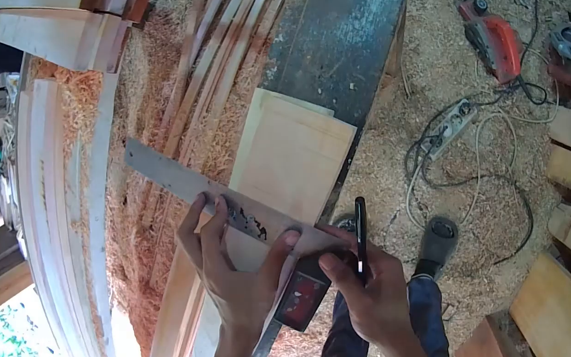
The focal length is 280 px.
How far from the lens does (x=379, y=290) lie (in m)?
0.227

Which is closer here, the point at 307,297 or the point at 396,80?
the point at 307,297

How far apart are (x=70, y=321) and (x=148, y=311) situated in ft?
1.182

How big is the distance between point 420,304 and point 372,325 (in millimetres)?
516

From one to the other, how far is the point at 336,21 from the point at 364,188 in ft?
1.971

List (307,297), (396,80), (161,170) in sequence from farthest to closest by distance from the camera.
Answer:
1. (396,80)
2. (161,170)
3. (307,297)

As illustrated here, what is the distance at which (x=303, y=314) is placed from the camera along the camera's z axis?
28.3cm

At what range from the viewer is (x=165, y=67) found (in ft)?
2.902

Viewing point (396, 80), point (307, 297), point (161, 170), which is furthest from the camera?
point (396, 80)

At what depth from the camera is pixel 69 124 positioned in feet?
1.438

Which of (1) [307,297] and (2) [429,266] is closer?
(1) [307,297]

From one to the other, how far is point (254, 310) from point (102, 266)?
0.531 m

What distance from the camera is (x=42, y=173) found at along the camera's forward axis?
43.5 centimetres

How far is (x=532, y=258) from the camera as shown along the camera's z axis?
0.644 metres

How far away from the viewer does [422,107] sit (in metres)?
0.737

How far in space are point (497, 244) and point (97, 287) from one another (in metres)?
1.167

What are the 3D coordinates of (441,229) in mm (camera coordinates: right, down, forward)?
(461, 151, 740)

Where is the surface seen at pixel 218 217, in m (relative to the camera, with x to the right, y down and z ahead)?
(-0.066, 0.039, 0.275)

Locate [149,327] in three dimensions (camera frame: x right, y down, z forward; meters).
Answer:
(-0.536, 0.590, 0.915)

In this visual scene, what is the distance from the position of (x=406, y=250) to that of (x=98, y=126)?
922 mm

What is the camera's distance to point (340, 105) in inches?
11.30

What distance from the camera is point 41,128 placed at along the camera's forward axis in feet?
1.334
